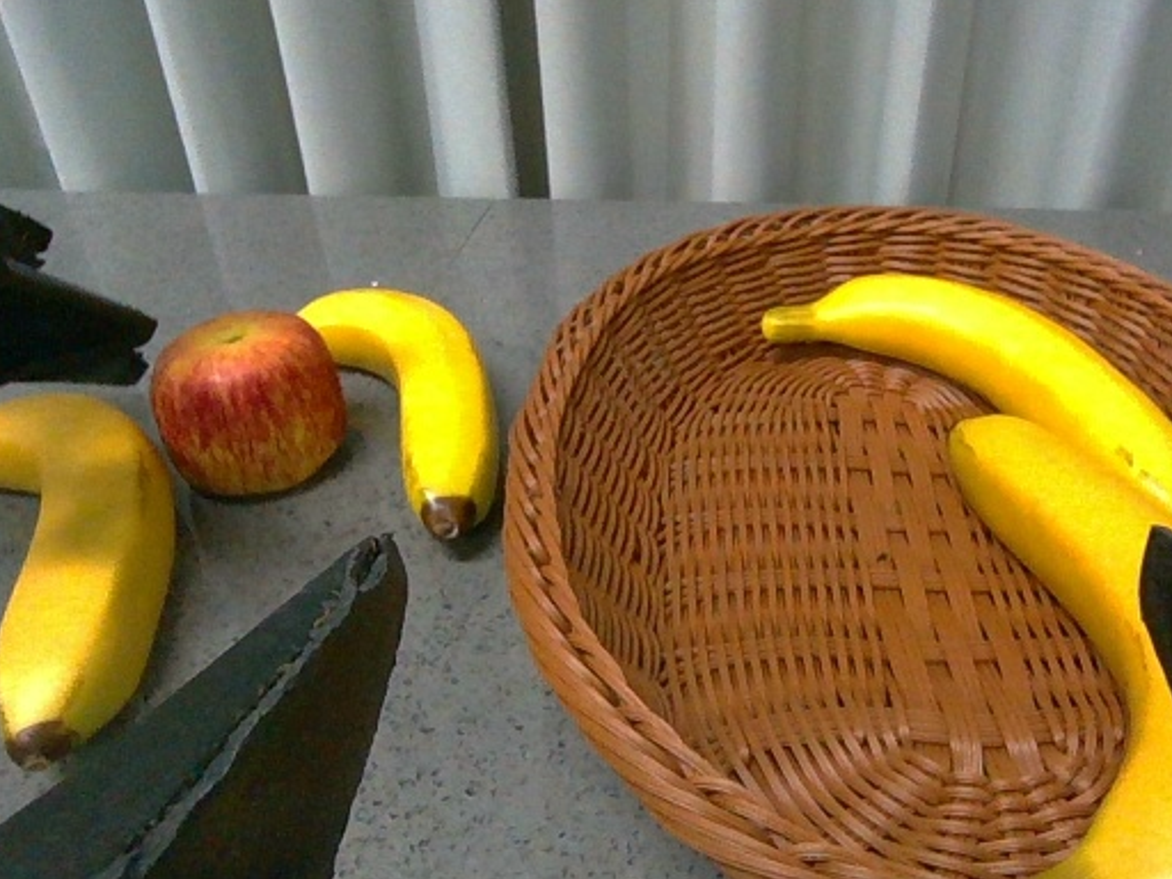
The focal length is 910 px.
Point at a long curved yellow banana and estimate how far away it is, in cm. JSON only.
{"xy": [83, 612], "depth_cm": 25.9}
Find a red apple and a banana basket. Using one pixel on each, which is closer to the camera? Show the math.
Red apple: pixel (246, 385), depth ≈ 33.4 cm
Banana basket: pixel (774, 619), depth ≈ 28.5 cm
Depths: 28.5 < 33.4
Closer to the camera: banana basket
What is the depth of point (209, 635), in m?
0.294
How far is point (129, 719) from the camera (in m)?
0.267
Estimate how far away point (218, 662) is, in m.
0.077
